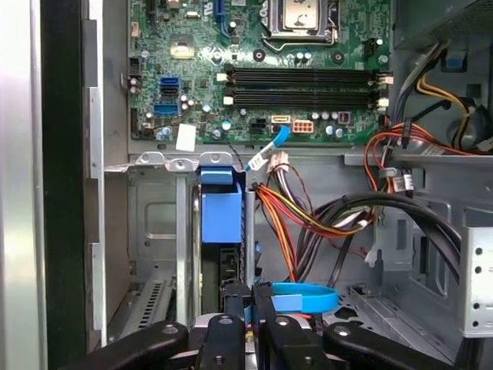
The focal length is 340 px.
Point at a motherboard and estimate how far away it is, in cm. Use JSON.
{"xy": [246, 49], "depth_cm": 31.7}
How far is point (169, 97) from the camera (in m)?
0.315
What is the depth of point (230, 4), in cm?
31.5
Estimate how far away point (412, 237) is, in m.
0.284
